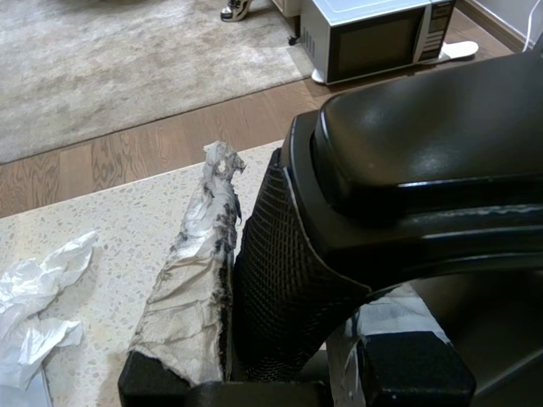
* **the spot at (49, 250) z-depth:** 32.5 centimeters
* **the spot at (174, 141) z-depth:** 163.4 centimeters
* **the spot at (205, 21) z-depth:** 224.5 centimeters
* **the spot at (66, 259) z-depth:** 31.8 centimeters
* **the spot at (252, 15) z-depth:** 224.1 centimeters
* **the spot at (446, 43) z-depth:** 186.9 centimeters
